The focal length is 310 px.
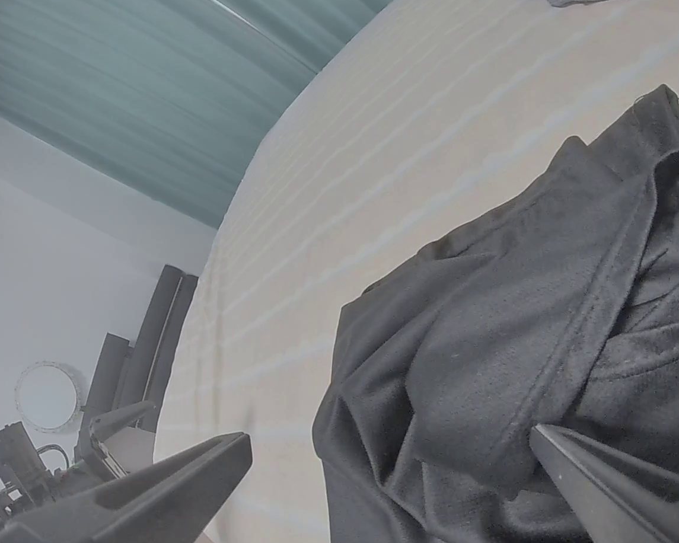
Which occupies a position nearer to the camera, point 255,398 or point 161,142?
point 255,398

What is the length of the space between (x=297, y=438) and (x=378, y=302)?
0.505 ft

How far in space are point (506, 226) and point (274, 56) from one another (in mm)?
1685

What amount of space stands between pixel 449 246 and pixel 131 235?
2605 mm

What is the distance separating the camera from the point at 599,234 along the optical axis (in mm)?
98

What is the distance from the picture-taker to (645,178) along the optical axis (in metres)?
0.09

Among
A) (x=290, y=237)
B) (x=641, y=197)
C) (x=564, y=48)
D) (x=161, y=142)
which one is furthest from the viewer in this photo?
(x=161, y=142)

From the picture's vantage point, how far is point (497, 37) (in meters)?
0.26

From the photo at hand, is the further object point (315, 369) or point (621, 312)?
point (315, 369)

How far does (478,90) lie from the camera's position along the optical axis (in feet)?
0.82

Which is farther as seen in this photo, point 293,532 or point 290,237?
point 290,237

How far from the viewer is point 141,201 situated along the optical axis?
2.28m

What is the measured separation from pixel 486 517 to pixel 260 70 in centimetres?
185.0

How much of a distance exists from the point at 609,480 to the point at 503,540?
7.5 cm

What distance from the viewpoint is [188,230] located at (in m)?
2.47

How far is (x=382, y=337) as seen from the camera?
0.18 m

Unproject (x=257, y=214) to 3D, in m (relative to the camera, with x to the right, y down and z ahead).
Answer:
(-0.199, -0.136, 0.737)

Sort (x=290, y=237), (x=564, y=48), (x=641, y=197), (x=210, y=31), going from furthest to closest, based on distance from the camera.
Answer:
(x=210, y=31) > (x=290, y=237) > (x=564, y=48) > (x=641, y=197)

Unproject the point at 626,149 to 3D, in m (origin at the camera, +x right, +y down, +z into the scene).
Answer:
(0.140, -0.063, 0.107)

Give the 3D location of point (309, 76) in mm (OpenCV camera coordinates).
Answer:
(-181, -1016, 1463)

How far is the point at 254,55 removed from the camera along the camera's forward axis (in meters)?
1.39

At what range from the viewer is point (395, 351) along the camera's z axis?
158 mm

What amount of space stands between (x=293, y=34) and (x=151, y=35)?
2.573 feet
